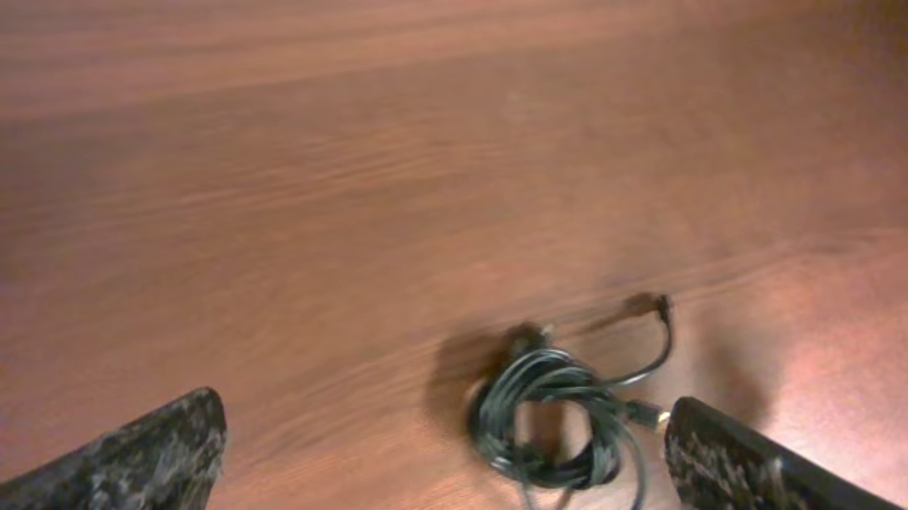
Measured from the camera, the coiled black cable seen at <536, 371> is 31.7 cm away.
